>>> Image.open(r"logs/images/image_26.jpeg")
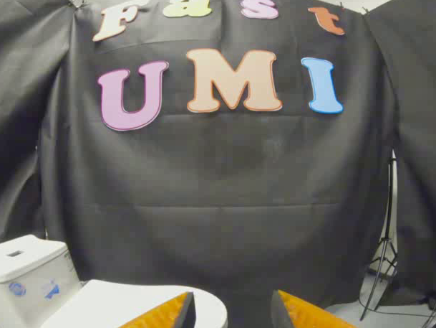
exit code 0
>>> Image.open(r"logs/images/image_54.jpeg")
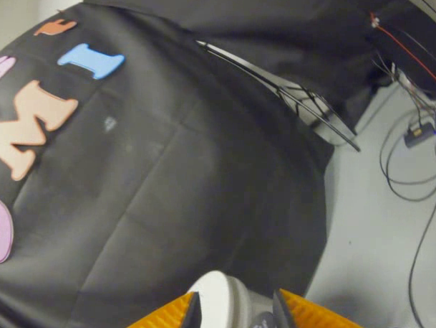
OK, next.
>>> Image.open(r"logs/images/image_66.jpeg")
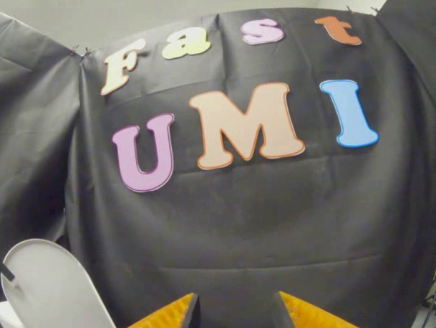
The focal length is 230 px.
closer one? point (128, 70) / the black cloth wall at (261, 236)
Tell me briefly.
Going with the black cloth wall at (261, 236).

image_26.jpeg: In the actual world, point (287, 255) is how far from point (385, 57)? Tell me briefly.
About 1.194 metres, straight-line.

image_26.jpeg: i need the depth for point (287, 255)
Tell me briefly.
About 0.757 metres from the camera.

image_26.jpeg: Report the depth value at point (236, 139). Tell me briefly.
Point (236, 139) sits about 0.771 metres away.

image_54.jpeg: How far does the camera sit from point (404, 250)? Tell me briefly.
About 0.310 metres.

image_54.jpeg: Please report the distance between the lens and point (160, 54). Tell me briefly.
About 0.746 metres.

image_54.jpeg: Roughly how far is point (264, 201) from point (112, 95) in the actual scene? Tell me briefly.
0.624 metres

